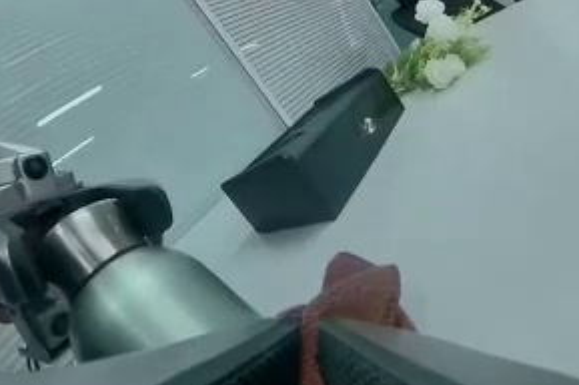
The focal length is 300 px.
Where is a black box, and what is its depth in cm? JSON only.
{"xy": [299, 183], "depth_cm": 28.7}
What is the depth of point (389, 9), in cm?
194.6
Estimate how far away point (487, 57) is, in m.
0.395
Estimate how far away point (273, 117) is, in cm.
106.5
